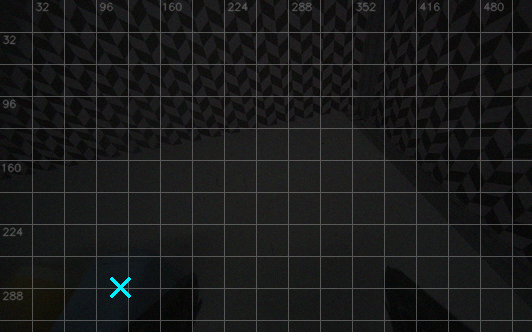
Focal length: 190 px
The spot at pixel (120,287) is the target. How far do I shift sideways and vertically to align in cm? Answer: Left 12.2 cm and down 5.1 cm
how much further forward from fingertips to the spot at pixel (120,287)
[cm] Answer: 2.7 cm
